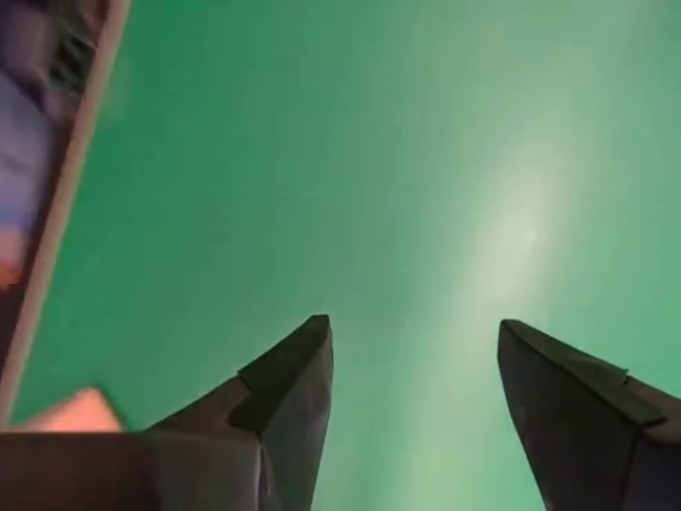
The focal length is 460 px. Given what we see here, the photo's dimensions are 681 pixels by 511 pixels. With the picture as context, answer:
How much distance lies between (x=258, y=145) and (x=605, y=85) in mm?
270

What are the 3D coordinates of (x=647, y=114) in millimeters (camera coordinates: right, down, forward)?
(233, -107, 327)

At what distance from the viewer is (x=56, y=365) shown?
396mm

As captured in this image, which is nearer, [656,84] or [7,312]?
[656,84]

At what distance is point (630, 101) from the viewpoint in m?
0.33

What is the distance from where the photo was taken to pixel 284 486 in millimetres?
67

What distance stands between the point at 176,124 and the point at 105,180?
0.07m

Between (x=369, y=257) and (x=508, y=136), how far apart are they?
0.464 ft

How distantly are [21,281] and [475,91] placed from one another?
1.310ft

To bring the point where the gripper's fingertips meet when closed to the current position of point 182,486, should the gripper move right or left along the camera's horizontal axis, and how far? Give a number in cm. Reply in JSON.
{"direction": "left", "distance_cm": 3.2}

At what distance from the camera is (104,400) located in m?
0.39

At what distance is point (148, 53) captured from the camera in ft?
1.23

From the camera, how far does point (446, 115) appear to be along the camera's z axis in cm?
34.6

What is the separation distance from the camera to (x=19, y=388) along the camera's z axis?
15.80 inches

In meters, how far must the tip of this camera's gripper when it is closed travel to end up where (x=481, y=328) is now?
0.26

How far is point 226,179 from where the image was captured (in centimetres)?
37.0

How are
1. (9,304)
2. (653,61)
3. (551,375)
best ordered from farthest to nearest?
(9,304)
(653,61)
(551,375)

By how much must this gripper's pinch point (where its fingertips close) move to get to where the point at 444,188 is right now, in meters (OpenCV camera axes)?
(0.062, -0.071, 0.241)

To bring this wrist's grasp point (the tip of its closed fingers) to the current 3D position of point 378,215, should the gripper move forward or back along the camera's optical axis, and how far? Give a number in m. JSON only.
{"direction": "forward", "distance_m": 0.248}

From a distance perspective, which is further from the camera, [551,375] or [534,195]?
[534,195]

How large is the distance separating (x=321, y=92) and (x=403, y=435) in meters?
0.28

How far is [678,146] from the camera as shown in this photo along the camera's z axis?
1.066 feet

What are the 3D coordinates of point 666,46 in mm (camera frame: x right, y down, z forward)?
(245, -158, 323)

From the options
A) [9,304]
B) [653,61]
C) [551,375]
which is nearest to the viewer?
[551,375]

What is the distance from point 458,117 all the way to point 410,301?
0.15m

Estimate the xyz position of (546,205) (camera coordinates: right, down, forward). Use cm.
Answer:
(15.9, -3.9, 33.9)

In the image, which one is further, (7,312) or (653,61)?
(7,312)
